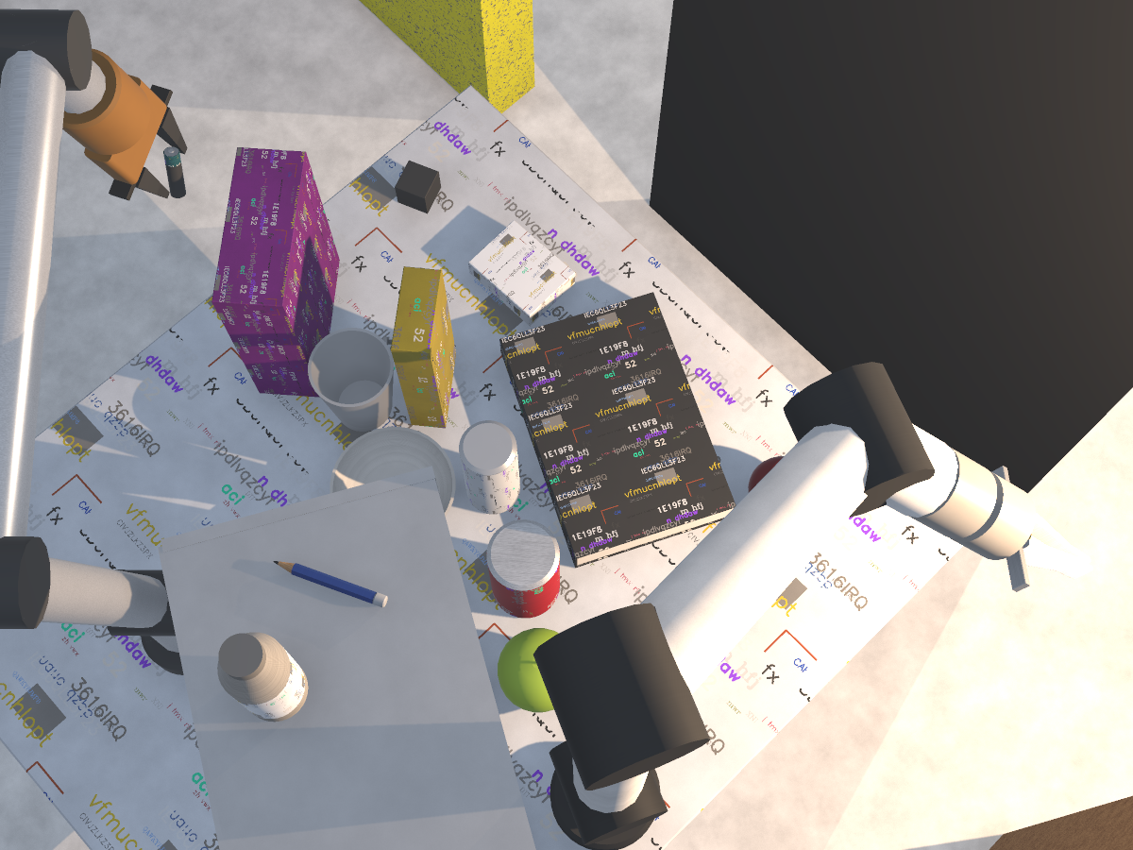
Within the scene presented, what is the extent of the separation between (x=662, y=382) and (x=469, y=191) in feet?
1.009

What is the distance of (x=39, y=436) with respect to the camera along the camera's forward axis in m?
1.516

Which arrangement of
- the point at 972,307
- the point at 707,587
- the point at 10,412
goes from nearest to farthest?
the point at 707,587, the point at 10,412, the point at 972,307

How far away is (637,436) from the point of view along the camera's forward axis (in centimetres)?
148.2

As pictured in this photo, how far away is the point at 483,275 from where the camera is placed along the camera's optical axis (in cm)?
154.9

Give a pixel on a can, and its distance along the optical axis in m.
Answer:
(524, 568), 1.348 m

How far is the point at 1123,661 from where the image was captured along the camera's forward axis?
86.42 inches

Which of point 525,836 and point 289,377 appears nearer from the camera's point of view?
point 525,836

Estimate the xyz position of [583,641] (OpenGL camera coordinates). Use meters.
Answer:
(0.009, -0.121, -0.843)

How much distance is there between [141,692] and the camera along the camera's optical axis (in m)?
1.430

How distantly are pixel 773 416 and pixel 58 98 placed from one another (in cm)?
76.0

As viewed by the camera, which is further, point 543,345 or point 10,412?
point 543,345

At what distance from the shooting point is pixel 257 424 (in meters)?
1.522

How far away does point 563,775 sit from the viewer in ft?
4.189

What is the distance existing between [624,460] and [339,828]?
49.9 cm

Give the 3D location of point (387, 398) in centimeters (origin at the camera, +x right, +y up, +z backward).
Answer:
(-17.3, 2.6, -146.0)

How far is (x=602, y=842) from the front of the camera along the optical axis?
4.436ft

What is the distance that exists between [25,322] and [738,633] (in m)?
0.508

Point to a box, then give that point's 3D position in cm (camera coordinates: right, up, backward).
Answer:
[276,268], at (-25.6, 13.8, -133.2)
